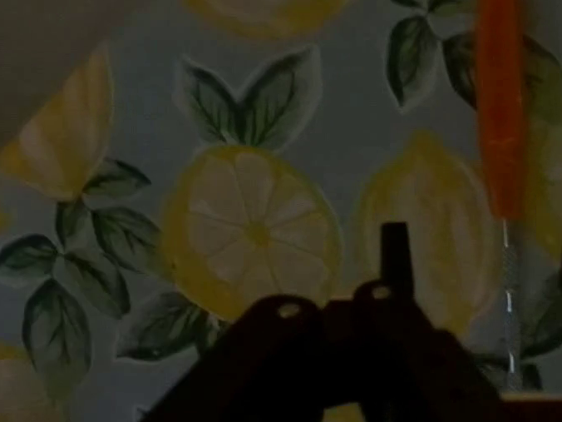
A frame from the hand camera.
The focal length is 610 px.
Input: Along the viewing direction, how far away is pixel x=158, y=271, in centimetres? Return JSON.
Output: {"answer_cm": 27.8}
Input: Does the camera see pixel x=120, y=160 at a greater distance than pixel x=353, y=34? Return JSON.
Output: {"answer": true}
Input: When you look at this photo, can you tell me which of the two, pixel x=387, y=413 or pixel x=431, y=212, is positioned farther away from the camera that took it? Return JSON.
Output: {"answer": "pixel x=431, y=212"}
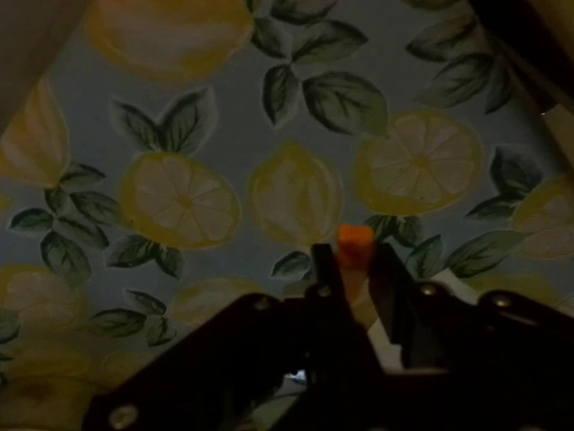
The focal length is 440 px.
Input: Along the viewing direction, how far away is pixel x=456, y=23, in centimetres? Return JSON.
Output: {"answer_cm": 22.1}
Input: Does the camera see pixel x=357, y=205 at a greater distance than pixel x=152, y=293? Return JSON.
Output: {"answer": false}
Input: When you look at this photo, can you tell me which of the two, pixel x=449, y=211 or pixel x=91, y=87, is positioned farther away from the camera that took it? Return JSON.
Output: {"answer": "pixel x=449, y=211"}
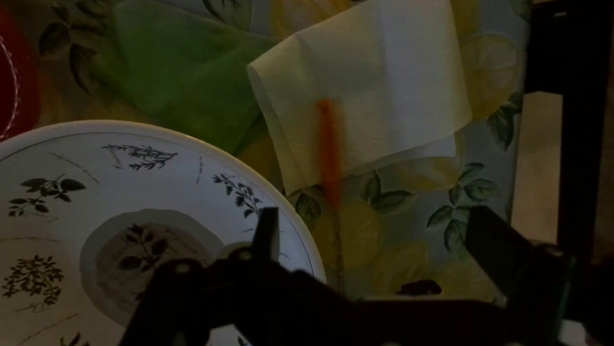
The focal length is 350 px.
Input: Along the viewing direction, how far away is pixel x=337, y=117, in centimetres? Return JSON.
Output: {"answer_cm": 31.5}
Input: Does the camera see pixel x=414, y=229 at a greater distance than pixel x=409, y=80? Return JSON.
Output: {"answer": true}
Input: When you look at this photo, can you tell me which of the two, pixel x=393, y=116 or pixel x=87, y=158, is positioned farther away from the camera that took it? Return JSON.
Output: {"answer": "pixel x=393, y=116"}
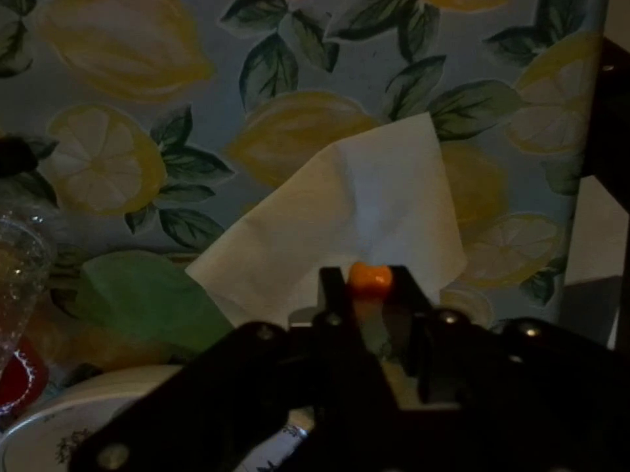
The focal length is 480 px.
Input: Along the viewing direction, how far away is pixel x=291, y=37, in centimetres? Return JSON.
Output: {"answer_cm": 25.3}
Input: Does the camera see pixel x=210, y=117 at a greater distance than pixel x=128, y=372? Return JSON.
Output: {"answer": false}
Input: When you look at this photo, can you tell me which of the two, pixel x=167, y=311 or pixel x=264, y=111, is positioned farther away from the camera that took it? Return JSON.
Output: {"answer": "pixel x=167, y=311"}
